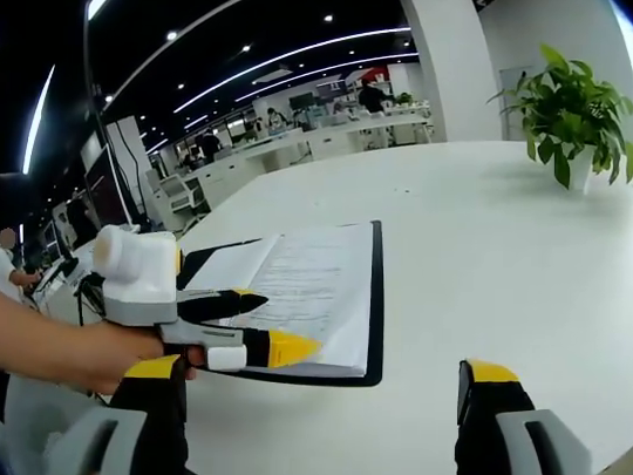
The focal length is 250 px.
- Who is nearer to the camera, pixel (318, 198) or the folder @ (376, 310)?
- the folder @ (376, 310)
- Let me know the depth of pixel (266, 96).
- 582.1 centimetres
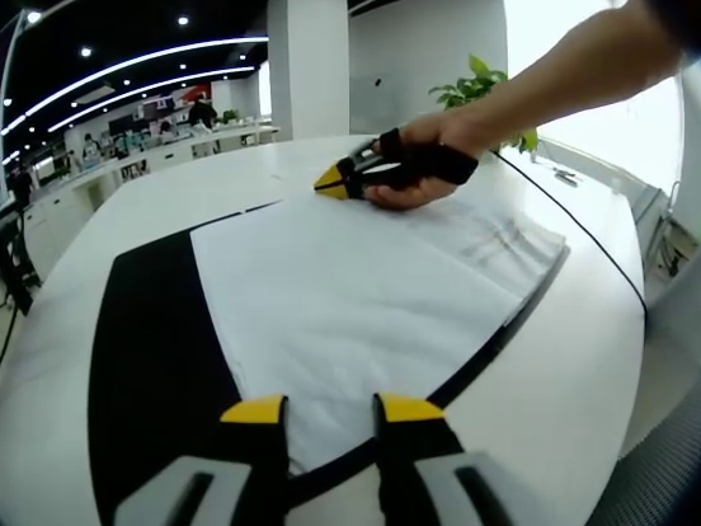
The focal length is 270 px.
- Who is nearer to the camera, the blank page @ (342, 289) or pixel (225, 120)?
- the blank page @ (342, 289)
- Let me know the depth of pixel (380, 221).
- 27.8 centimetres
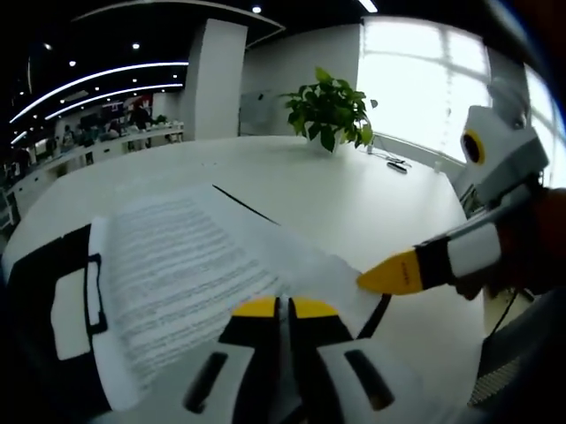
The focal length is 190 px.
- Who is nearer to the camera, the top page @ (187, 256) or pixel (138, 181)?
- the top page @ (187, 256)
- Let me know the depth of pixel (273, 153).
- 63.1 centimetres
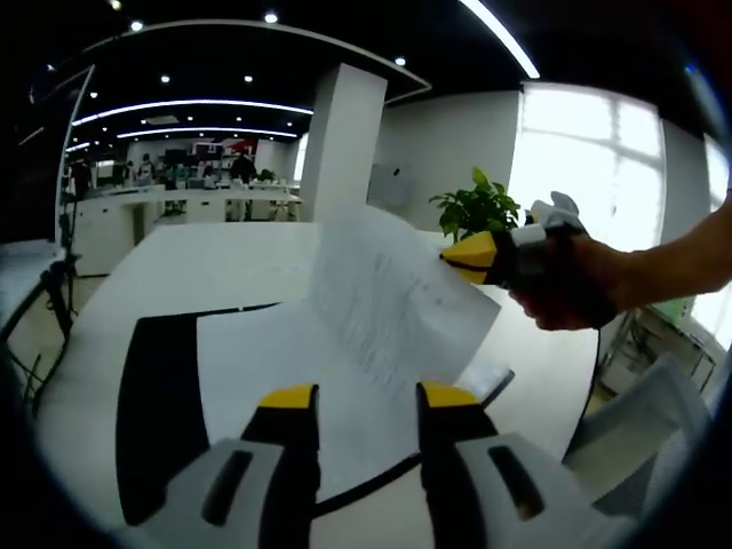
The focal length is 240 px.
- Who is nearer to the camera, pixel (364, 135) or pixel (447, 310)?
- pixel (447, 310)
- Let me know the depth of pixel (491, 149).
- 226.5 centimetres
